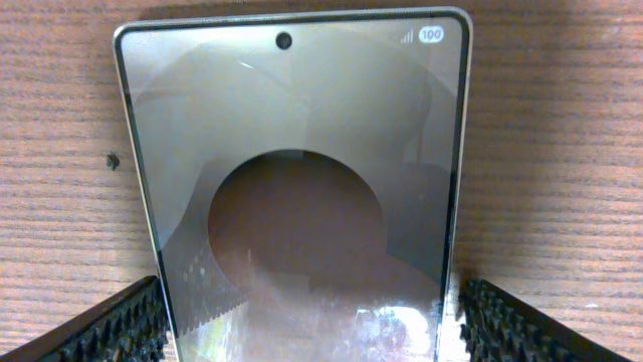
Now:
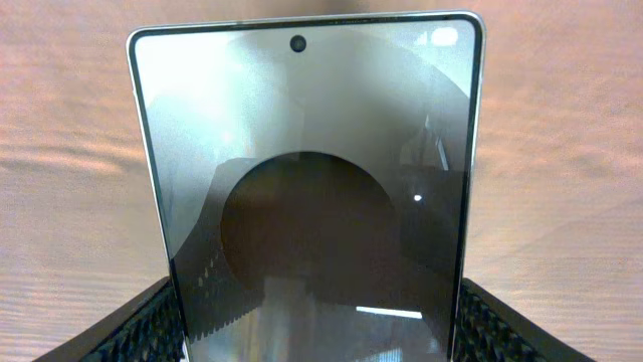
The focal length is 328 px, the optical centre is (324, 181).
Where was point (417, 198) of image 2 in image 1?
moved
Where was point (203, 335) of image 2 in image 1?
moved
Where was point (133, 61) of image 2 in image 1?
moved
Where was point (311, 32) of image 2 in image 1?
moved
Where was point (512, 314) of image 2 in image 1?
on the gripper
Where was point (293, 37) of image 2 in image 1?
moved
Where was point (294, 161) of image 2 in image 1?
moved
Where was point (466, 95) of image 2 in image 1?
moved
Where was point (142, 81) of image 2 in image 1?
moved
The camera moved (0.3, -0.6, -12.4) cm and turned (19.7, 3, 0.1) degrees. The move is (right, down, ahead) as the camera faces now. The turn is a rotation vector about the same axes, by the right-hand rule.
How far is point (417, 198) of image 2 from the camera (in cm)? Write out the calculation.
In image 1: it moved, so can't triangulate
Depth by eye ≈ 7.6 cm
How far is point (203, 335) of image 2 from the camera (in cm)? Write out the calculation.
In image 1: it moved, so can't triangulate
Depth by eye ≈ 8.8 cm
